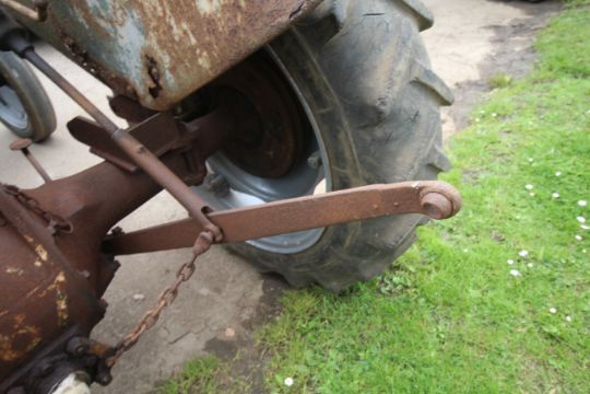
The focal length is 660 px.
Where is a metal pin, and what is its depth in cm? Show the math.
Pixel: (30, 157)
Edge pixels: (16, 140), (49, 181)
Size in pixels = √((49 − 16)² + (181 − 140)²) = 53 px
Physical size ≈ 14.7 cm
Depth = focal length × physical size ÷ size in pixels = 660 × 14.7 ÷ 53 = 183.1 cm
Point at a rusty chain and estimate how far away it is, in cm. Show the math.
Pixel: (162, 299)
Edge pixels: (109, 367), (213, 234)
Size in pixels = √((213 − 109)² + (367 − 234)²) = 169 px
Physical size ≈ 37.2 cm
Depth = focal length × physical size ÷ size in pixels = 660 × 37.2 ÷ 169 = 145.3 cm
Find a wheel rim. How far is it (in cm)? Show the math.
Pixel: (272, 184)
Edge pixels: (252, 245), (292, 77)
Size in pixels = √((292 − 252)² + (245 − 77)²) = 173 px
Physical size ≈ 59.4 cm
Depth = focal length × physical size ÷ size in pixels = 660 × 59.4 ÷ 173 = 226.6 cm
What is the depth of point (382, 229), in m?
1.791
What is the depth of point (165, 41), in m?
1.432
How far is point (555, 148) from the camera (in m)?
2.748
